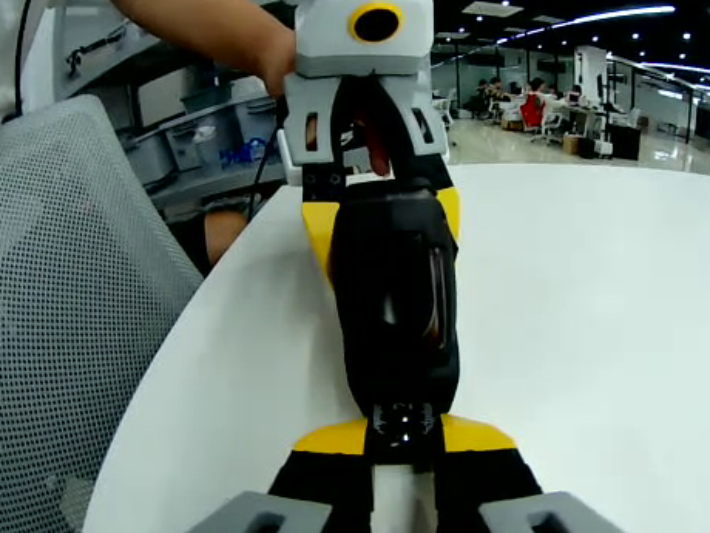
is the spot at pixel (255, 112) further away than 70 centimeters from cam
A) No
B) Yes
B) Yes

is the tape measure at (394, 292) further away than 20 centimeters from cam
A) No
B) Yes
A) No

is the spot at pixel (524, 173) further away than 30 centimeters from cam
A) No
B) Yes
B) Yes

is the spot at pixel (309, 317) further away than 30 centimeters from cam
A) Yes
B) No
B) No

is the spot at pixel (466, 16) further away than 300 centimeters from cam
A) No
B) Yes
B) Yes

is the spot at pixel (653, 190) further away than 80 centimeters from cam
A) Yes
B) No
B) No

